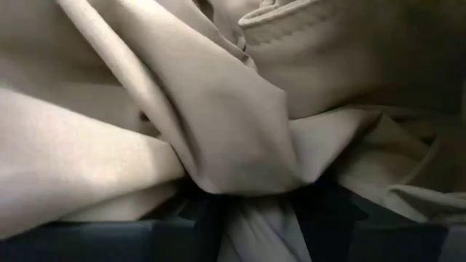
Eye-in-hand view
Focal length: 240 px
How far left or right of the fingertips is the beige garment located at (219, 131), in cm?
Left 1.5 cm
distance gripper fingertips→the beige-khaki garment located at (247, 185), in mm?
Approximately 29 mm
